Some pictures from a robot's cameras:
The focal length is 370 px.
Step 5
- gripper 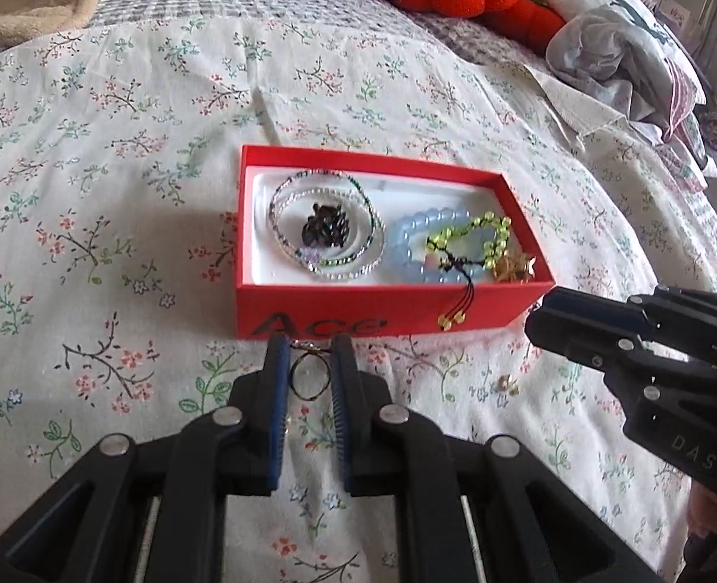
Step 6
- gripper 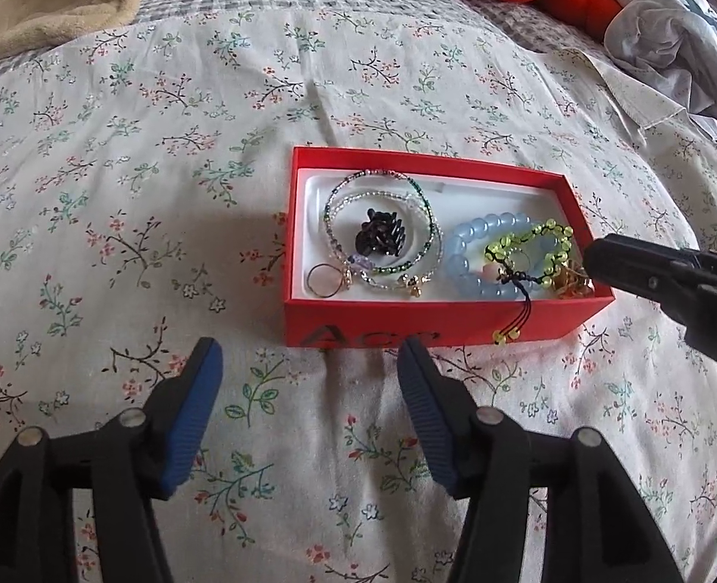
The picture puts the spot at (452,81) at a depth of 35 centimeters.
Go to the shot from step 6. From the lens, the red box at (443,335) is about 18 centimeters away.
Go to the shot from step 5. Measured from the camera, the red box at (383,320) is 19 centimeters away.
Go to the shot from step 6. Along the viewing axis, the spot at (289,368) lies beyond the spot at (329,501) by 3 centimeters.
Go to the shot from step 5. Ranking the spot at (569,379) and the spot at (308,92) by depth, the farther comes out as the spot at (308,92).
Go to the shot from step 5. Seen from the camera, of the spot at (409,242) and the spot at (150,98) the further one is the spot at (150,98).
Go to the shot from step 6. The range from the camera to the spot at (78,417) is 14 centimeters.
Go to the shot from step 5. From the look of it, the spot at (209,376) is 17 centimeters from the camera.
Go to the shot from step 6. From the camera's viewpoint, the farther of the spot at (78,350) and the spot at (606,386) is the spot at (606,386).
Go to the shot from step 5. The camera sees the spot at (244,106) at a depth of 31 centimeters.
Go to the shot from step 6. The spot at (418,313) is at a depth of 16 centimeters.
